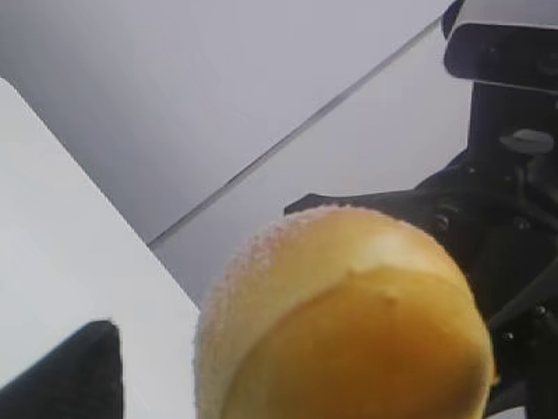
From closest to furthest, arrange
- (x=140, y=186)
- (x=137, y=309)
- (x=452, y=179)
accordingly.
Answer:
(x=452, y=179)
(x=137, y=309)
(x=140, y=186)

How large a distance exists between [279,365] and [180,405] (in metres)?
0.68

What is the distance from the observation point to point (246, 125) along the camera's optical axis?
0.94 m

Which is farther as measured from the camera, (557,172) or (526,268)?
(557,172)

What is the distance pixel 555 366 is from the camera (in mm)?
105

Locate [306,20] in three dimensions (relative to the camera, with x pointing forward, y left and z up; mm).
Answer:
(873, -35, 243)

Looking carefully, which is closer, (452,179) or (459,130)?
(452,179)

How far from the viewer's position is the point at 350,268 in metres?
0.10

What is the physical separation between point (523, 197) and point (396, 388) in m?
0.14

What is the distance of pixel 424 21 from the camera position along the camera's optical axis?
836mm

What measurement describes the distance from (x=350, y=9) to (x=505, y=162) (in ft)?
2.16

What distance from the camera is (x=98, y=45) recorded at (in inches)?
37.61

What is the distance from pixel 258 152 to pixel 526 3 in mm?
734

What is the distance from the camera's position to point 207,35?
2.993 feet

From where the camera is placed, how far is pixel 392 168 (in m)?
0.91

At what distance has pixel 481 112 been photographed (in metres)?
0.24

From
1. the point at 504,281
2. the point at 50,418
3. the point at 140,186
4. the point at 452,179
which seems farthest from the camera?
the point at 140,186

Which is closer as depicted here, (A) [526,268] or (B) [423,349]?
(B) [423,349]

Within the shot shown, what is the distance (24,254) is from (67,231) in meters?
0.08

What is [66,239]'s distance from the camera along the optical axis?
0.75 metres

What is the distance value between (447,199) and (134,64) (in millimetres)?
790

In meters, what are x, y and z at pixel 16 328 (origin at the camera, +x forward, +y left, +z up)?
(0.628, 0.232, -0.105)

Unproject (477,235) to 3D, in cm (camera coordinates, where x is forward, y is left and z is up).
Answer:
(21.8, -6.4, -0.8)
